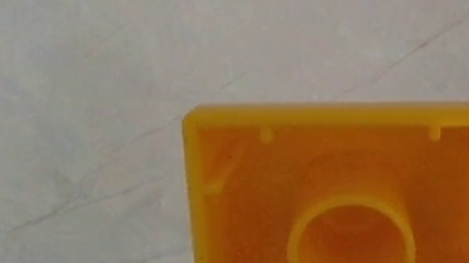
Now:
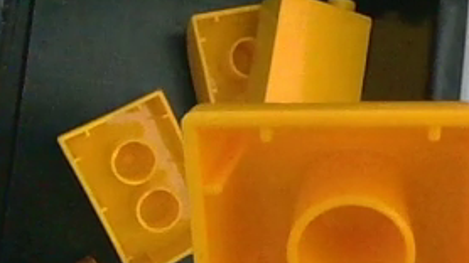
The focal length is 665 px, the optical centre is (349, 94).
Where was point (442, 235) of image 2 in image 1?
moved
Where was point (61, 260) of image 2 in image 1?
out of view
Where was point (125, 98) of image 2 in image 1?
out of view
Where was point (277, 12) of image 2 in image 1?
out of view
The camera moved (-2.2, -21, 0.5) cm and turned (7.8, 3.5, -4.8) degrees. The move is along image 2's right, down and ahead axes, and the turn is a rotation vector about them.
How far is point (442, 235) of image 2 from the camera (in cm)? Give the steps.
In image 1: it moved, so can't triangulate
Depth ≈ 7.4 cm
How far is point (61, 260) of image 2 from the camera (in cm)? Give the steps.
In image 1: out of view, so can't triangulate
Depth ≈ 20.2 cm
